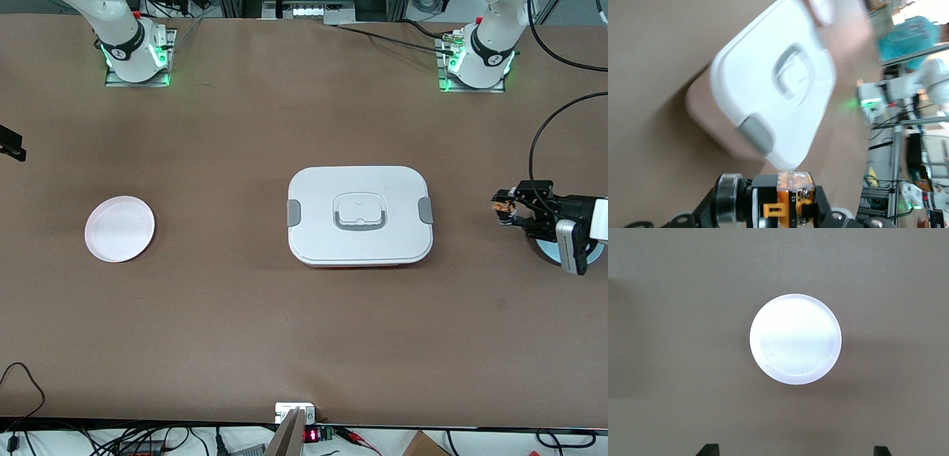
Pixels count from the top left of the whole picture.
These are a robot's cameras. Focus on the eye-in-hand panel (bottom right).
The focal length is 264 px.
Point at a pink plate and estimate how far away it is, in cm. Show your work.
Location: (795, 339)
Edges: (749, 339), (841, 339)
Apparent span = 841 - 749 = 92 px
Physical span ~ 18.7 cm
Depth = focal length * physical span / apparent span = 264 * 18.7 / 92 = 53.7 cm
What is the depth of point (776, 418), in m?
0.591
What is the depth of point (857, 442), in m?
0.601
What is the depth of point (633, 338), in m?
0.552
